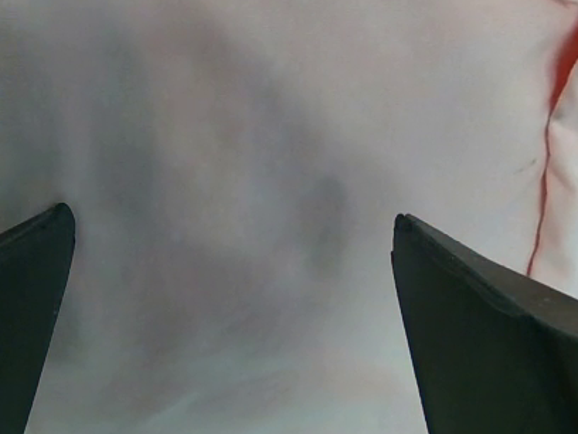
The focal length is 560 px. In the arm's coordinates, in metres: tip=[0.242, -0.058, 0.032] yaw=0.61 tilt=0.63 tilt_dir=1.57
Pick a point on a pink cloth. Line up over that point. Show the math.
Pink cloth: at (231, 44)
Spot straight below the gripper: (204, 190)
Offset right in the picture: about 0.008 m
Offset up in the picture: about 0.044 m
Picture right, in the arm's axes = (cos(yaw), sin(yaw)) = (cos(0.61), sin(0.61)) = (0.820, 0.573)
Picture up, in the arm's axes = (-sin(yaw), cos(yaw)) = (-0.573, 0.820)
Move = offset right * picture right + offset up * picture up = 0.008 * (0.820, 0.573) + 0.044 * (-0.573, 0.820) = (-0.019, 0.041) m
Target = tip + move = (0.242, -0.058) + (-0.019, 0.041) = (0.223, -0.017) m
Distance to move = sqrt((-0.019)^2 + 0.041^2) = 0.045 m
Lined up already (within 0.02 m)? 0.045 >= 0.02, so no
